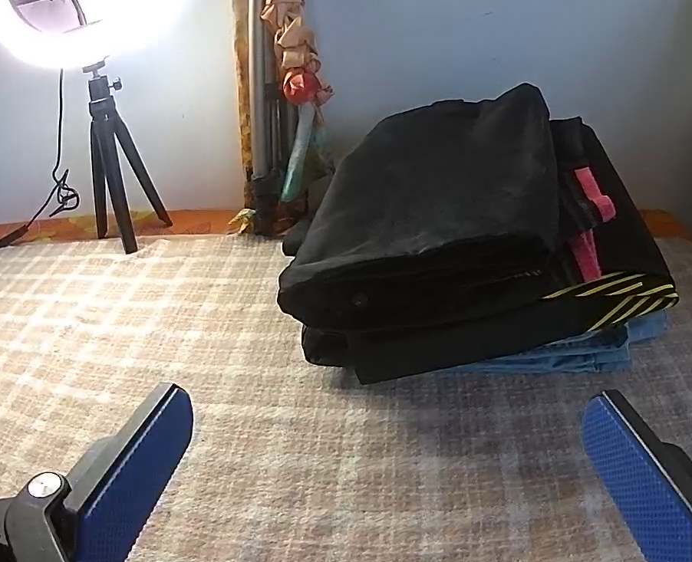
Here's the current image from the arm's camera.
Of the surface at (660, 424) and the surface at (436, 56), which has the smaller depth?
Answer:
The surface at (660, 424) is closer.
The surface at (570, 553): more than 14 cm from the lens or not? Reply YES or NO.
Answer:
YES.
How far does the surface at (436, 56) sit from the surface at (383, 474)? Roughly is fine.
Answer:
About 43 cm apart.
